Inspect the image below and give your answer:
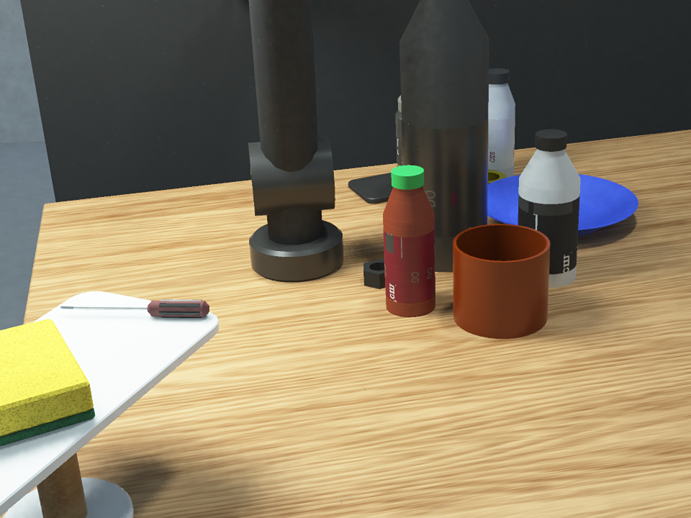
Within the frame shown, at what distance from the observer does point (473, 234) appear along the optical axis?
976 millimetres

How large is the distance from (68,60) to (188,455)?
0.868 metres

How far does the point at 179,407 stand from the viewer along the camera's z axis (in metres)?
0.852

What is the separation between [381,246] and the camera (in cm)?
113.6

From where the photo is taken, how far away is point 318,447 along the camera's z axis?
2.592 feet

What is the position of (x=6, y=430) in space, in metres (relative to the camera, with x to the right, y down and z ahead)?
(-0.200, 0.101, 0.605)

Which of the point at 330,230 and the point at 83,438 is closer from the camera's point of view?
the point at 83,438

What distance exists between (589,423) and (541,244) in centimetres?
20.8

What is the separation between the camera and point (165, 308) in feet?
2.438

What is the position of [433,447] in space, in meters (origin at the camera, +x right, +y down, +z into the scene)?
(0.067, 0.144, 0.783)

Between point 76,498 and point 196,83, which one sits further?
point 196,83

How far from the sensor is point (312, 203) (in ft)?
3.421

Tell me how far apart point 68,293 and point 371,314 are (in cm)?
32.1

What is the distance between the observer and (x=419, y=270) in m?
0.960

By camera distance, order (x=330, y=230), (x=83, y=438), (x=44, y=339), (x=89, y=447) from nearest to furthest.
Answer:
(x=83, y=438) < (x=44, y=339) < (x=89, y=447) < (x=330, y=230)

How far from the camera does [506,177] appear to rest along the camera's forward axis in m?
1.308

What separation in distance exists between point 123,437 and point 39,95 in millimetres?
823
